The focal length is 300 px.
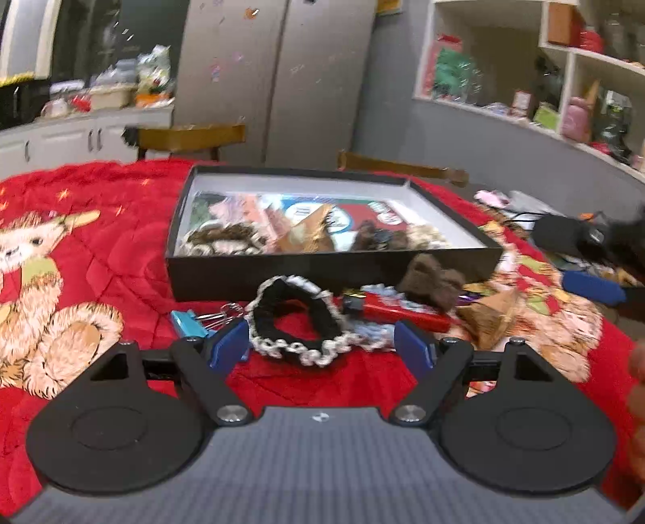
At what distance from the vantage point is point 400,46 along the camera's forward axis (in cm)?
123.8

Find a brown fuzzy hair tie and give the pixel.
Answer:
[433,278]

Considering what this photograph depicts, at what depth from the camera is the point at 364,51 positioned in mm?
1329

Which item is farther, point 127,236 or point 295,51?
point 295,51

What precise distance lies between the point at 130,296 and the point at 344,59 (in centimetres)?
154.1

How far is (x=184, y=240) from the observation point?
23.9 centimetres

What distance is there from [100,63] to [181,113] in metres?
1.123

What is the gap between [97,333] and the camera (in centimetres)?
15.4

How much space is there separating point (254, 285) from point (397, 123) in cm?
138.3

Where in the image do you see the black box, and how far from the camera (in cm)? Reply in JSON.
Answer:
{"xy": [331, 266], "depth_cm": 22.1}

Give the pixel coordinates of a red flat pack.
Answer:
(403, 312)

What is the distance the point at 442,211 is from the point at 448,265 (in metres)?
0.150

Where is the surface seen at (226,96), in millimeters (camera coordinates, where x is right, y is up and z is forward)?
(-434, 710, 1178)

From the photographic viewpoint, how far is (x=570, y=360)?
0.199m

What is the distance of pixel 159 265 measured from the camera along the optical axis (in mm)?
232

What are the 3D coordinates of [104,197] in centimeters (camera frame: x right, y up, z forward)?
(-29.4, 7.6, 32.5)

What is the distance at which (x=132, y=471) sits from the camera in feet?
0.117

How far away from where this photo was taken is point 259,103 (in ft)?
4.149

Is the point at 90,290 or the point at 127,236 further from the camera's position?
the point at 127,236

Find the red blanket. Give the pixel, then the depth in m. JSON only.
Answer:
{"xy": [121, 250], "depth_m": 0.239}

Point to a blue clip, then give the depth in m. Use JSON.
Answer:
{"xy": [188, 323], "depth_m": 0.177}

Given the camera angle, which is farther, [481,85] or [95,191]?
[481,85]
